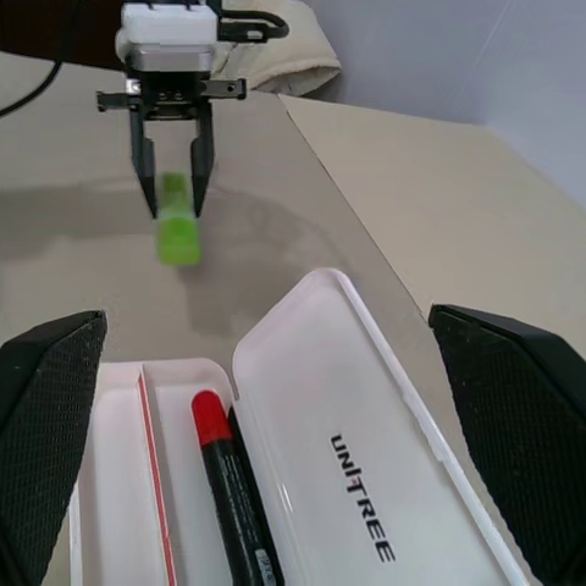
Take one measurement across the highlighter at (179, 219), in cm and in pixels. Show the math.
Physical size ≈ 2.6 cm
Opposite edges: (156, 219), (195, 219)
Apparent size = 195 − 156 = 39 px
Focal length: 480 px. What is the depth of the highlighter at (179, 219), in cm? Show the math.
Depth = focal length × physical size / apparent size = 480 × 2.6 / 39 = 32.0 cm
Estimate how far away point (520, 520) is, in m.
0.07
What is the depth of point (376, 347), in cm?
20.6
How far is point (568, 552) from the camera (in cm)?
6.3
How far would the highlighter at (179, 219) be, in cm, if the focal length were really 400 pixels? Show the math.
Depth = focal length × physical size / apparent size = 400 × 2.6 / 39 = 26.7 cm
